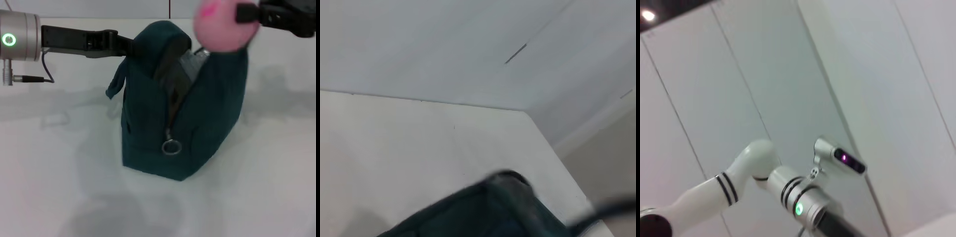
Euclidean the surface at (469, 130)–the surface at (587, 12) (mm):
250
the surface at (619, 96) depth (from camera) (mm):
1223
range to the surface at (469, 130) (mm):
680
